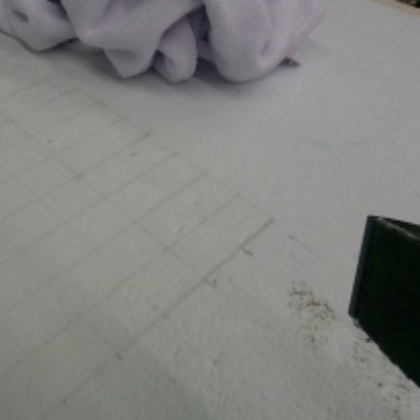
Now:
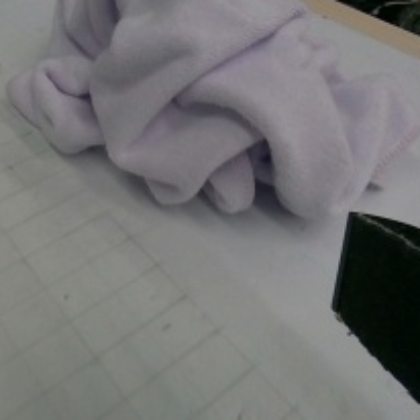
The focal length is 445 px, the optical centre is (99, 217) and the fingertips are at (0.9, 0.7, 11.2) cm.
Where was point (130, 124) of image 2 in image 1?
[94, 2]
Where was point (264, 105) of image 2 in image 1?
out of view
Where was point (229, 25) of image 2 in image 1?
out of view
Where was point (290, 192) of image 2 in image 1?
[224, 45]
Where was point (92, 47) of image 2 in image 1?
out of view
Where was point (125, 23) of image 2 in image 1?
out of view
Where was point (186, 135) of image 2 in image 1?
[139, 10]
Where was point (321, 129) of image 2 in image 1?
out of view
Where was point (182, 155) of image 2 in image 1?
[137, 22]
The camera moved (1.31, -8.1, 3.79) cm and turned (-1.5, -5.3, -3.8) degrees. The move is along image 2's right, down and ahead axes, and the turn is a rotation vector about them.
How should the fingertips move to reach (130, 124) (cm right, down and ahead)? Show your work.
Match in image 1: (94, 2)
Lens distortion: small
With the camera's turn undone = (94, 2) rotated by (1.5, 5.3, 3.8) degrees = (150, -12)
Shift in y = -12 − 124 = -136 px
Pixels from centre = -12 − 217 = -229 px
Depth = (focal length × move down − pixels from centre × move ahead) / shift = (445 × (-8.1) − (-229) × 3.79) / (-136) = (-3604.5 − (-867.91)) / (-136) = -2736.59 / (-136) = 20.1 cm
Right of the camera = (x − centre x) × depth / focal length = (130 − 99) × 20.1 / 445 = 1.4 cm
Down from the camera = (y − centre y) × depth / focal length = (124 − 217) × 20.1 / 445 = -4.2 cm
Offset = (right, down, depth) − fingertips = (1.4, -4.2, 20.1) − (0.9, 0.7, 11.2) = (0.5, -4.9, 8.9) cm
Between the fingers? no
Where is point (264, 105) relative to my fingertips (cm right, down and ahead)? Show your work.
Match in image 1: out of view, so can't triangulate
Depth ≈ 17.6 cm
Right of the camera = (x − centre x) × depth / focal length = (264 − 99) × 17.6 / 445 = 6.5 cm
Down from the camera = (y − centre y) × depth / focal length = (105 − 217) × 17.6 / 445 = -4.4 cm
Offset = (right, down, depth) − fingertips = (6.5, -4.4, 17.6) − (0.9, 0.7, 11.2) = (5.6, -5.1, 6.4) cm
Between the fingers? no
